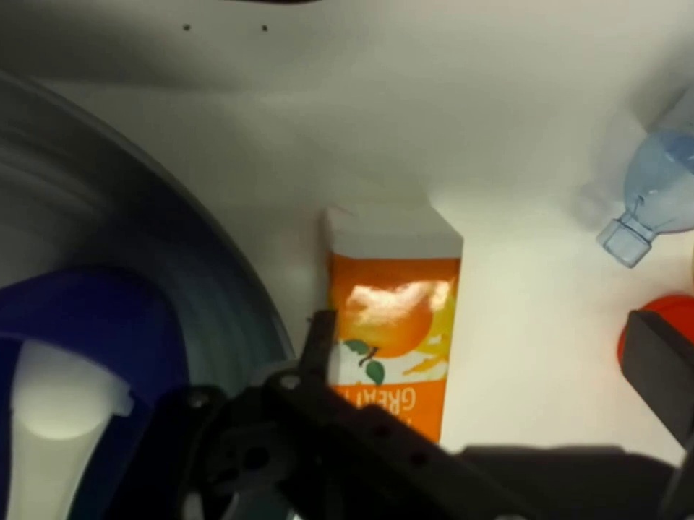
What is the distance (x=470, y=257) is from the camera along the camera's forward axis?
204 mm

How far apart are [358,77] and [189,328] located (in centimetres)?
10.7

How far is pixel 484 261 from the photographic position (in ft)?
0.674

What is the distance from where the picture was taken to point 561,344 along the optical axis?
0.222m

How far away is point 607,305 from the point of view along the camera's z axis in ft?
0.714

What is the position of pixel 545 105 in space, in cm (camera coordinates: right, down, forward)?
(7.1, -5.5, 18.5)

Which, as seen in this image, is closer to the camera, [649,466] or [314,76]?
[649,466]

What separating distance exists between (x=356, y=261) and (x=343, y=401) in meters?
0.057

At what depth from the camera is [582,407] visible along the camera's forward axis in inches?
9.26

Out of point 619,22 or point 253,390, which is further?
point 619,22

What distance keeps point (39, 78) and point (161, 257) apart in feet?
0.215

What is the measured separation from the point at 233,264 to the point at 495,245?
0.101 meters

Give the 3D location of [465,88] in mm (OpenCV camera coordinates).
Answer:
(41, -59, 181)

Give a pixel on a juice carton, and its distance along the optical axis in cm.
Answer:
(392,317), 16.0 cm

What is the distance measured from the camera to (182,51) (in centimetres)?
17.0

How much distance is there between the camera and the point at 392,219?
17.4 centimetres

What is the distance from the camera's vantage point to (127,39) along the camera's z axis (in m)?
0.168

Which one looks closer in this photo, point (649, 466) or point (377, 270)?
point (649, 466)
